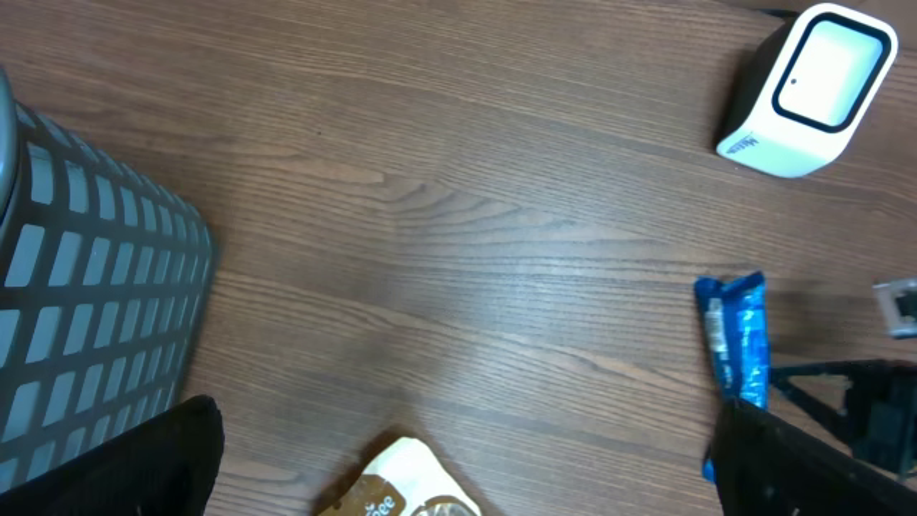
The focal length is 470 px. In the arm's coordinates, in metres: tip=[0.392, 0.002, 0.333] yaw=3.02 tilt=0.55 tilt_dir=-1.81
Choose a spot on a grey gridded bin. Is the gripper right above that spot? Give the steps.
Grey gridded bin: at (106, 242)
Spot straight below the gripper: (433, 327)
Offset right in the image ≈ -0.175 m
Offset up in the image ≈ 0.053 m
Image right, in the arm's axes = (cos(yaw), sin(yaw)) = (cos(3.02), sin(3.02)) = (-0.993, 0.121)
Image up, in the arm's axes = (-sin(yaw), cos(yaw)) = (-0.121, -0.993)
Move = offset right × image right + offset up × image up = -0.175 × (-0.993, 0.121) + 0.053 × (-0.121, -0.993) = (0.167, -0.074) m
New position = tip + move = (0.392, 0.002) + (0.167, -0.074) = (0.559, -0.072) m
Distance to move = √(0.167² + (-0.074)²) = 0.183 m
Lined up (within 0.02 m)? 0.183 ≥ 0.02, so no
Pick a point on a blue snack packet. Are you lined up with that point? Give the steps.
Blue snack packet: at (731, 301)
Spot straight below the gripper: (433, 327)
Offset right in the image ≈ 0.269 m
Offset up in the image ≈ 0.028 m
Image right, in the arm's axes = (cos(yaw), sin(yaw)) = (cos(3.02), sin(3.02)) = (-0.993, 0.121)
Image up, in the arm's axes = (-sin(yaw), cos(yaw)) = (-0.121, -0.993)
Move = offset right × image right + offset up × image up = 0.269 × (-0.993, 0.121) + 0.028 × (-0.121, -0.993) = (-0.271, 0.005) m
New position = tip + move = (0.392, 0.002) + (-0.271, 0.005) = (0.121, 0.007) m
Distance to move = √((-0.271)² + 0.005²) = 0.271 m
Lined up (within 0.02 m)? 0.271 ≥ 0.02, so no
